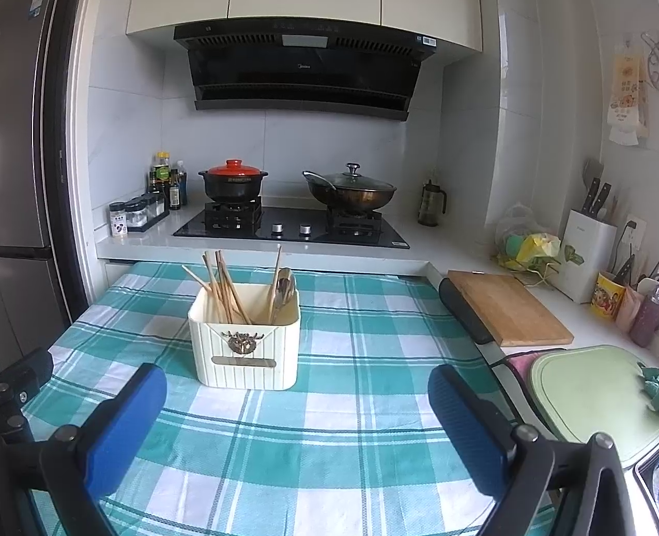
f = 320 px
what's the gap in depth from the teal checked tablecloth at column 302, row 457 to the cream ribbed utensil box at column 246, row 343
A rough figure will do. Say it as you would aloud.

Six centimetres

hey which is further back, the gas hob at column 292, row 226 or the metal spoon at column 285, row 286

The gas hob

Depth-wise, how much farther is the red-lidded pot at column 232, row 180 than the wooden cutting board at column 509, row 314? A rough figure will do. Say it as you would aloud.

Forty-one centimetres

Give me the depth of the wok at column 349, row 193. A rough figure will do. Say it as you would aloud.

One hundred one centimetres

Which is at a greater distance from the camera, the spot at pixel column 109, row 204 or the spot at pixel column 105, row 455?

The spot at pixel column 109, row 204

which is deeper the spot at pixel column 184, row 396 or the spot at pixel column 193, row 523

The spot at pixel column 184, row 396

depth of the spot at pixel column 143, row 143
A rough figure will do. Say it as you would aloud.

One hundred six centimetres

